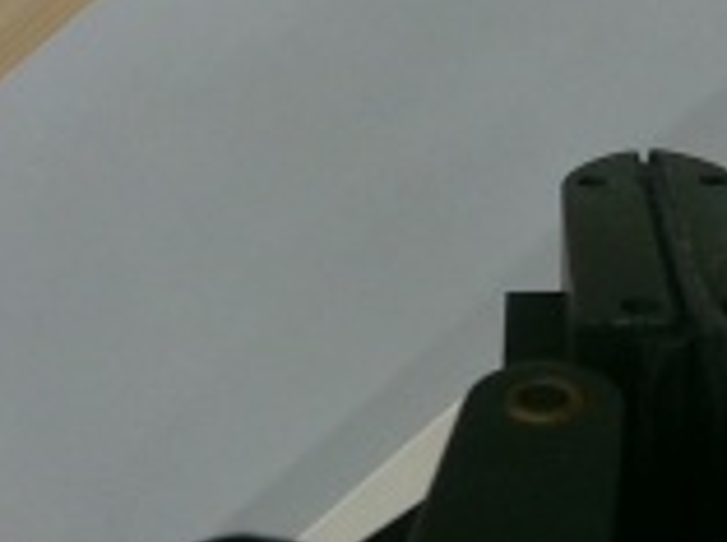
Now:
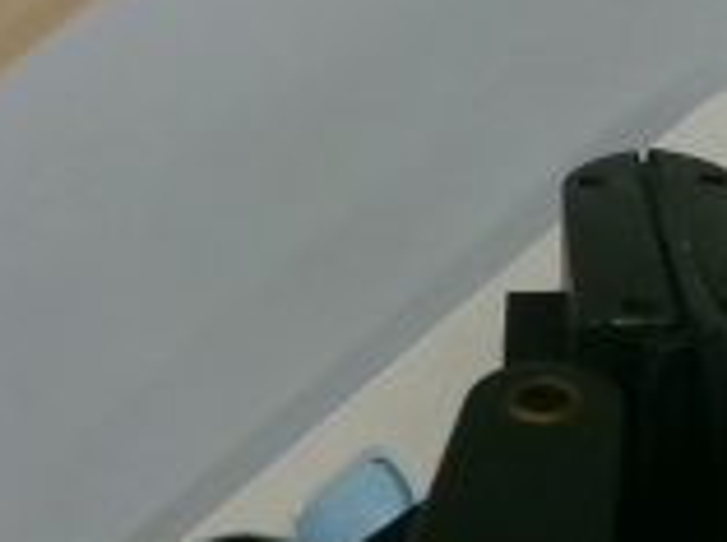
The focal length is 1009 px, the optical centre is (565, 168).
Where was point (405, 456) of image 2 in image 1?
hidden
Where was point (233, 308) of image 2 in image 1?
[287, 313]
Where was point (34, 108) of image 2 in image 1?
[63, 97]
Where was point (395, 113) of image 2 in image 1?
[451, 100]
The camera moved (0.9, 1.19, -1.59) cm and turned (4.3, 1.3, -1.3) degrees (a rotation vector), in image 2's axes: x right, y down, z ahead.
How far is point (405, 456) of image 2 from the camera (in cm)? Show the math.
In image 1: hidden, so can't triangulate
Estimated depth ≈ 15.1 cm
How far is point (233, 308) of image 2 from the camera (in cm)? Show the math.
In image 1: (287, 313)
Lens distortion: small
Without the rotation = (287, 313) rotated by (-4.3, -1.3, 1.3) degrees = (254, 386)
Shift in y = 386 - 308 = 78 px
Pixels from centre = 386 - 168 = 218 px
Depth = (focal length × move down - pixels from centre × move ahead) / shift = (1009 × 1.19 - 218 × (-1.59)) / 78 = (1200.71 - (-346.62)) / 78 = 1547.33 / 78 = 19.8 cm
